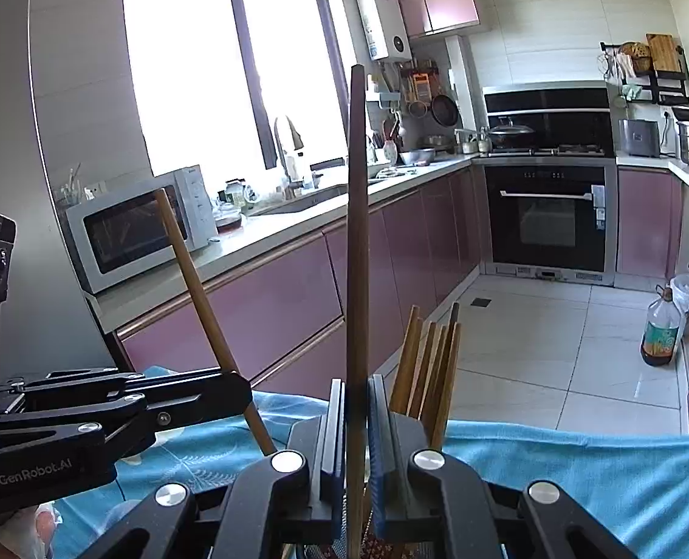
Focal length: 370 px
Between the point at column 490, row 42 and the point at column 192, row 133, the one closer to the camera is the point at column 192, row 133.
Between the point at column 571, row 322 and the point at column 273, row 326, the one closer to the camera is the point at column 273, row 326.
Between the point at column 372, row 232 and the point at column 41, row 414, the one closer to the camera is the point at column 41, row 414.
From where the picture was taken, the point at column 612, row 161 is about 158 centimetres away.
The Euclidean distance from the point at column 372, row 232 to the point at column 490, row 42 measures 198 centimetres.
